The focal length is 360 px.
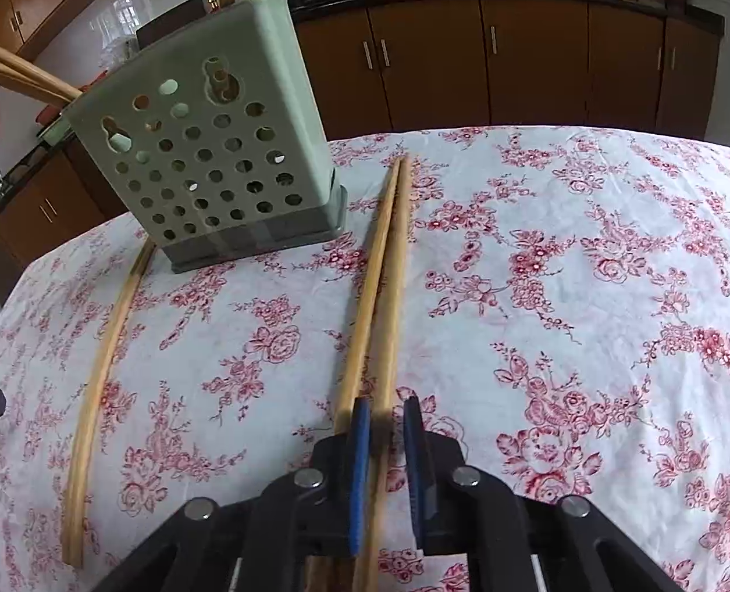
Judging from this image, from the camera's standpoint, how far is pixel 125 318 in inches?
8.21

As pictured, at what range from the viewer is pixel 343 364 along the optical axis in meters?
0.148

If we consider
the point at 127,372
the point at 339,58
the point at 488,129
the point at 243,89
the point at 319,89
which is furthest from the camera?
the point at 319,89

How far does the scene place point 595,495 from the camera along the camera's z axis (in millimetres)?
89

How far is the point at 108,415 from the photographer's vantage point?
0.158m

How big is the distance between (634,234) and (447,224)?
0.113 metres

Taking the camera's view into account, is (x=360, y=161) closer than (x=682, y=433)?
No

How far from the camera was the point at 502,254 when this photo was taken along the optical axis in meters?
0.171

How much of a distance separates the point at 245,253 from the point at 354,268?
76 mm

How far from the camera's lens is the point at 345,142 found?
0.286m

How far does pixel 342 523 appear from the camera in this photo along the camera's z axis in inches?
2.58

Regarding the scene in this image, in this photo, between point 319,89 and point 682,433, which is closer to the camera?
point 682,433

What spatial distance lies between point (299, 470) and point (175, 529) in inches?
1.34

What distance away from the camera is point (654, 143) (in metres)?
0.228

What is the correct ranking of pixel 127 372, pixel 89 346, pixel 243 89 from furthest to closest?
pixel 89 346, pixel 127 372, pixel 243 89

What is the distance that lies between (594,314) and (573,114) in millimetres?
1403

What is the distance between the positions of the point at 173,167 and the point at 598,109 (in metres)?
1.519

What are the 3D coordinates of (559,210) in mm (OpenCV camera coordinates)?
(114, -53, 185)

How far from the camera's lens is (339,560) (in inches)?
3.75

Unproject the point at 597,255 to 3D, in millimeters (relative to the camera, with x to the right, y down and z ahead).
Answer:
(120, -23, 157)

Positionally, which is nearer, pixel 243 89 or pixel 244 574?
pixel 244 574

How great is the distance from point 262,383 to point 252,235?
9.4cm

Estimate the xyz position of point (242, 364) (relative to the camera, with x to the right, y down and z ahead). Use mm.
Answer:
(-58, 31, 159)
